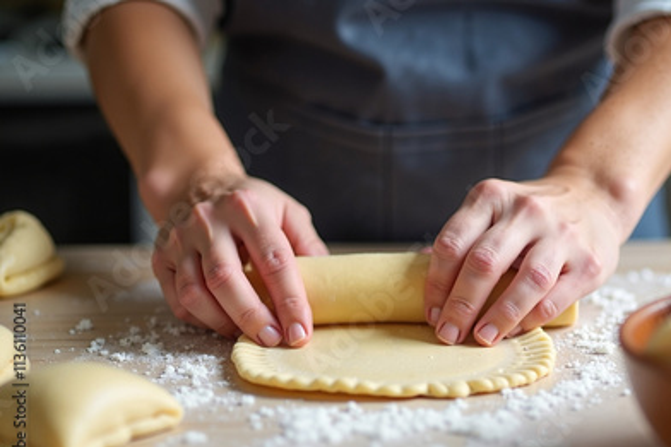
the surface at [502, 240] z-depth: 100.7 cm
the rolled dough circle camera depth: 97.9 cm
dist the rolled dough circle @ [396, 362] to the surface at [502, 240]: 11.2 cm
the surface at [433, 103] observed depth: 128.9 cm
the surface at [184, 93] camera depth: 118.4 cm
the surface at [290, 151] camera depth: 133.7 cm
